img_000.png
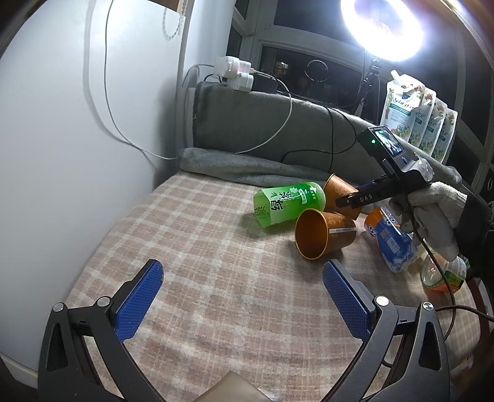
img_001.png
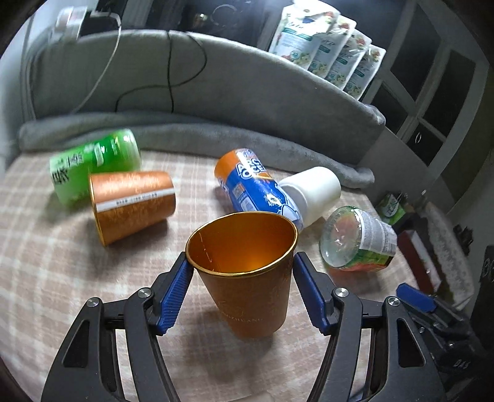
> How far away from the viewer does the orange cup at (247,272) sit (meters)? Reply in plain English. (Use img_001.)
Around 0.084 m.
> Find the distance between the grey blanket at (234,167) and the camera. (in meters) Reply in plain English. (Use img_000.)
0.392 m or so.
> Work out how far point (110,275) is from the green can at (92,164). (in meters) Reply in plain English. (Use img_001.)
Roughly 0.118 m.
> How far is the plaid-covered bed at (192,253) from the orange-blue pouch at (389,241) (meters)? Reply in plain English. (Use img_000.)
My estimate is 0.315 m.
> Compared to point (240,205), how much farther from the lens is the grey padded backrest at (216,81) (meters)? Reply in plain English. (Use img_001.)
Approximately 0.048 m.
